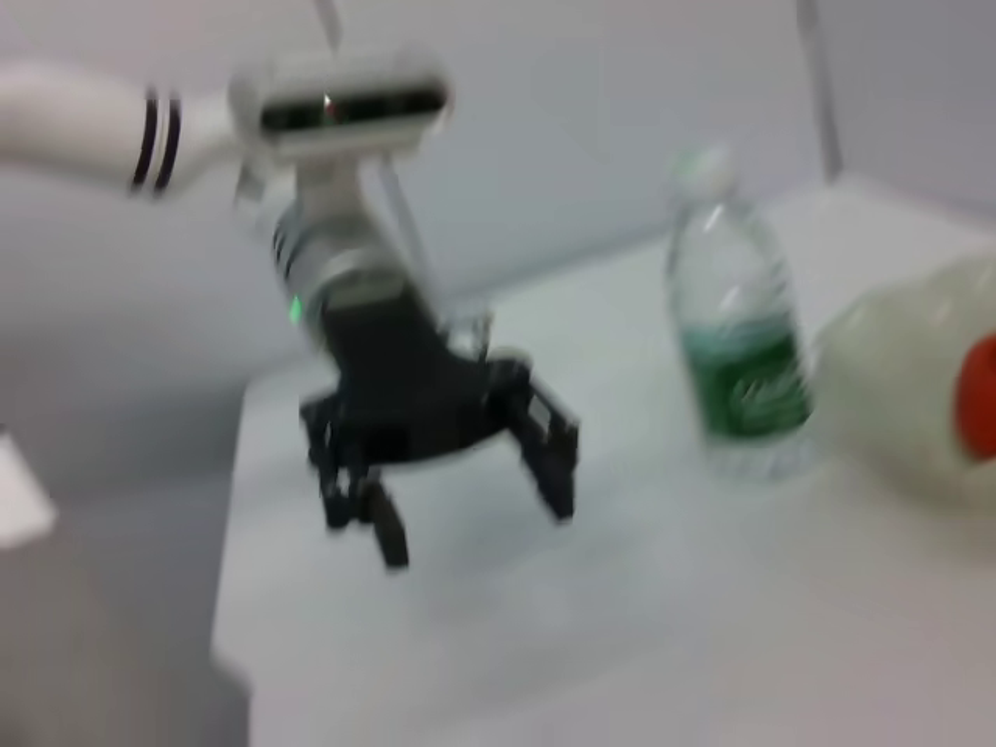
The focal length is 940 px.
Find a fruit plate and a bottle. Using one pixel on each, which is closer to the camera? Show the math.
Fruit plate: pixel (894, 350), depth ~ 52.8 cm
Bottle: pixel (727, 273), depth ~ 46.1 cm
Depths: 46.1 < 52.8
Closer to the camera: bottle
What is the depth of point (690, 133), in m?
0.899
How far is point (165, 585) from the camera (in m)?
0.994
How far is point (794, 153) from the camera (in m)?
0.917
